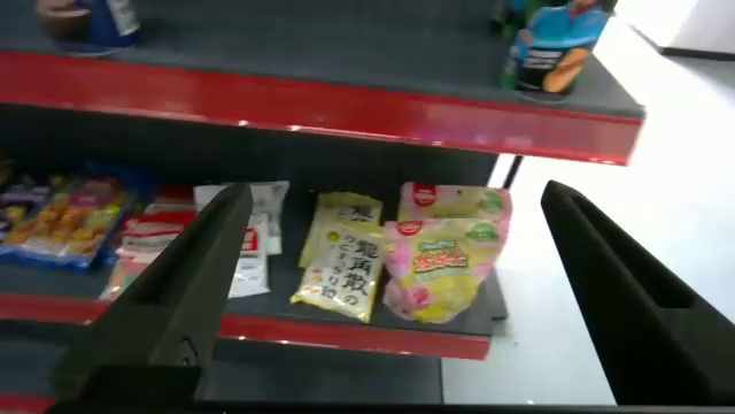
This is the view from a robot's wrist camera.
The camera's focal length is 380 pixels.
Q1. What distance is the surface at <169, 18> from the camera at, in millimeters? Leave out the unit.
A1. 386

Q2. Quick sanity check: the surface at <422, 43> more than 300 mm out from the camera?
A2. Yes.

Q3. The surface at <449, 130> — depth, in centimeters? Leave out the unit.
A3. 31

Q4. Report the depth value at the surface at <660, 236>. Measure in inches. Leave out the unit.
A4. 67

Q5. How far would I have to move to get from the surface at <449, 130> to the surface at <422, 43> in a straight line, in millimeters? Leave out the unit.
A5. 123

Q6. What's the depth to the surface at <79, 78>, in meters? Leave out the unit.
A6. 0.31

